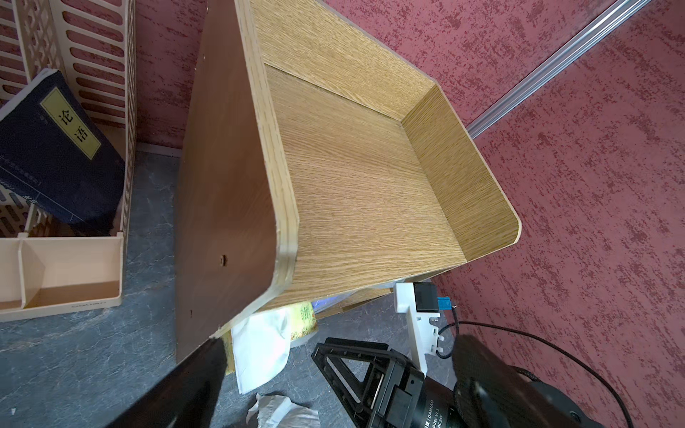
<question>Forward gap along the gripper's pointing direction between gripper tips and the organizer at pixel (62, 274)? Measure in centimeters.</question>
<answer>19.3</answer>
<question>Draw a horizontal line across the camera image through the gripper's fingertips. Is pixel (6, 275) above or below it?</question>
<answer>above</answer>
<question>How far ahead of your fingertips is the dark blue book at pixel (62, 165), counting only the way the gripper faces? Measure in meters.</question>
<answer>0.233</answer>
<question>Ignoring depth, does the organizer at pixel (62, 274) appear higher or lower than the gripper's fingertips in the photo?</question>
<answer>higher</answer>
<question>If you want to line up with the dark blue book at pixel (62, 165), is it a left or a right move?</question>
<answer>left</answer>
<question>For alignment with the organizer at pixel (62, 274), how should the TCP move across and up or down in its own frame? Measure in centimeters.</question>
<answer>left 37.6, down 13.0</answer>
